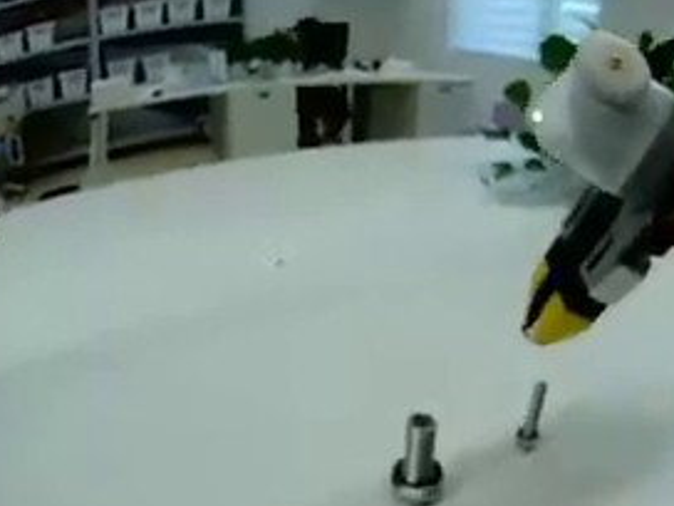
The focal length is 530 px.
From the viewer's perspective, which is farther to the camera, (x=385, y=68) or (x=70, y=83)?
(x=70, y=83)

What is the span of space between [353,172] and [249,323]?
60.9 centimetres

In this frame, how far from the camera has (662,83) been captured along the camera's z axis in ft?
2.773

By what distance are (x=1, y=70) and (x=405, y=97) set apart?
397.2 centimetres

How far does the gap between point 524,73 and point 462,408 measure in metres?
3.507

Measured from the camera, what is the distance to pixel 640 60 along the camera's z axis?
215 mm

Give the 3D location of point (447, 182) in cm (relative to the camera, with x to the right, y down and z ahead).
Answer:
(21.7, -14.5, 103.2)

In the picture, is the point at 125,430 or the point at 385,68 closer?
the point at 125,430

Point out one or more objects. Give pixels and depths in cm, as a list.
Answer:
- white table (189, 346): 51.7 cm
- stud (420, 455): 31.6 cm

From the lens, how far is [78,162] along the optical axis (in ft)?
14.987

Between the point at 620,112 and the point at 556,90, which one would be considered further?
the point at 556,90

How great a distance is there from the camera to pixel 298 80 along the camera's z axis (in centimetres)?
310.4

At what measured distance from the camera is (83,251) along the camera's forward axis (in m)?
0.771

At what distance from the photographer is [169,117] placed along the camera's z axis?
15.966 ft

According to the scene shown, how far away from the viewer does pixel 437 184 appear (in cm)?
100.6

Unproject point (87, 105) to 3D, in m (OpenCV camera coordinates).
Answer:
(-2.474, -1.554, 4.686)

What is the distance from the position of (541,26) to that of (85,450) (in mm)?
3646

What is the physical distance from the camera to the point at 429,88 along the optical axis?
3466 mm
